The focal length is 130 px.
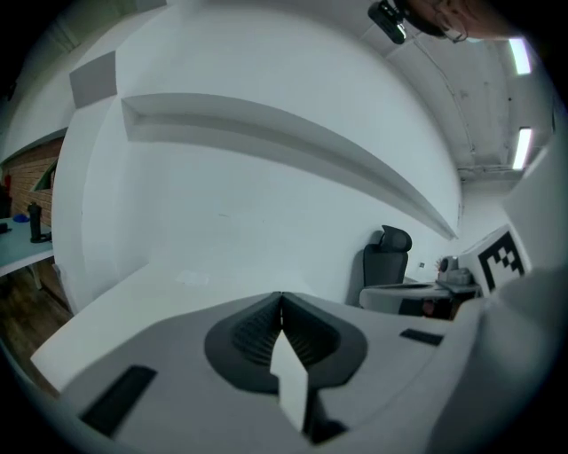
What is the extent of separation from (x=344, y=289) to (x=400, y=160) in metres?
0.914

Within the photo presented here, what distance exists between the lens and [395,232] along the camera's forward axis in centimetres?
75.1

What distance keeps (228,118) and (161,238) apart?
23.89 inches

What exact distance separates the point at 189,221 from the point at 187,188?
0.453ft

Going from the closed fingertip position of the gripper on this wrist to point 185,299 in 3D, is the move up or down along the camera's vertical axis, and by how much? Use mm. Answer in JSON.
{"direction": "down", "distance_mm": 191}

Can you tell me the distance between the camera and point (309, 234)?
0.662 metres

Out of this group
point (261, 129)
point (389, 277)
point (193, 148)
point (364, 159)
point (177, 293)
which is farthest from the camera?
point (389, 277)

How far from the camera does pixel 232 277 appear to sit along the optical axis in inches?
22.43

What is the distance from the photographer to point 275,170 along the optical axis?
1.893ft

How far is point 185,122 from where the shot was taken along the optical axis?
0.426 metres

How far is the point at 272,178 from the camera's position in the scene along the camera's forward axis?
57.7 centimetres

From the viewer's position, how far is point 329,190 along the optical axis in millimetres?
671

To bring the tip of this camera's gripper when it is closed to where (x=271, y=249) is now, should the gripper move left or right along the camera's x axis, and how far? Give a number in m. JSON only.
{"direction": "left", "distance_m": 0.074}

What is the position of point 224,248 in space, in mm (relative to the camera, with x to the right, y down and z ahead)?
(-267, 97, 548)

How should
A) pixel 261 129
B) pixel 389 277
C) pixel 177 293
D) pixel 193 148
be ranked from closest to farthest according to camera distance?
pixel 177 293 → pixel 193 148 → pixel 261 129 → pixel 389 277

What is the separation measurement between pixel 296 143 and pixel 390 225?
89.7 centimetres

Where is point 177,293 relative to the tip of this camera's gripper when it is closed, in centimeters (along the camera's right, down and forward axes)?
(-38.9, 18.2, 25.6)

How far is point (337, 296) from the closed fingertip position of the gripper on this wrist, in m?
0.849

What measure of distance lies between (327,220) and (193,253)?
656mm

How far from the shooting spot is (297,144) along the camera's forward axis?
1.947 ft

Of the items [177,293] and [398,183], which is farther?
[398,183]

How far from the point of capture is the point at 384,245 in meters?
0.722

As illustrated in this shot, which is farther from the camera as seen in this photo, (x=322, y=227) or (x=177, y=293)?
(x=322, y=227)

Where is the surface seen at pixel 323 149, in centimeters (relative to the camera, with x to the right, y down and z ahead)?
(20.0, -40.7, 63.6)

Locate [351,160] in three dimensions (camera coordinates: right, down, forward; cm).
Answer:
(37.4, -38.0, 67.5)

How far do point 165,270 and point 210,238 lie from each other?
0.276 m

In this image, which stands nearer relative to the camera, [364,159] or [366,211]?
[364,159]
